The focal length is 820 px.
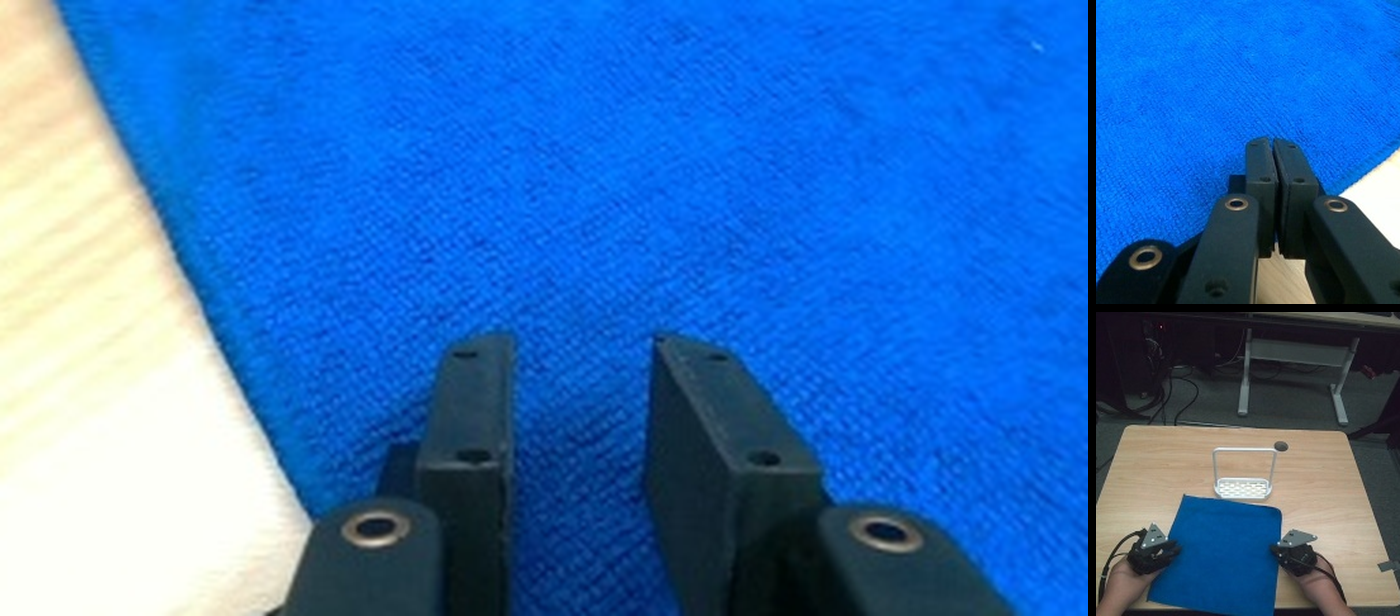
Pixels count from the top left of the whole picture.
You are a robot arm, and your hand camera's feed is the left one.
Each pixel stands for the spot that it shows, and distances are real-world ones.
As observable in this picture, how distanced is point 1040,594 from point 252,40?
6.09 inches

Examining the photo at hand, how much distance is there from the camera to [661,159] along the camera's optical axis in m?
0.151

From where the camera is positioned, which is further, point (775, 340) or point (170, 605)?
point (775, 340)

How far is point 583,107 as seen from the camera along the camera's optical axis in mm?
155

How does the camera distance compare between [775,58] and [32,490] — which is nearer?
[32,490]

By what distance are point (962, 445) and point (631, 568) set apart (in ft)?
0.187

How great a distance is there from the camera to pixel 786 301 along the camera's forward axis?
0.138 meters

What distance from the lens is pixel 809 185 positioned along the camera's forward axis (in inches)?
6.00

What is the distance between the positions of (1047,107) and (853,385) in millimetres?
88

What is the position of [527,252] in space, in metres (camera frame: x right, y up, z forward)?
(-0.003, 0.009, 0.136)

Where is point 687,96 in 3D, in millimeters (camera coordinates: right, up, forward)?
(27, 40, 160)

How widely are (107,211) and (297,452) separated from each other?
0.063 metres

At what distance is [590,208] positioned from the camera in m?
0.143

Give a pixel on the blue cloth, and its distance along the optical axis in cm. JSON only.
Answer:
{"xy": [835, 148], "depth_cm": 15.9}

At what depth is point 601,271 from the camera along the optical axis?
0.444 feet

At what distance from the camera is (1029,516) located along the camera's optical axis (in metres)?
0.115

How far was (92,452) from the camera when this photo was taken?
0.374ft

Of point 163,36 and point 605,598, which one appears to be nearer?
point 605,598
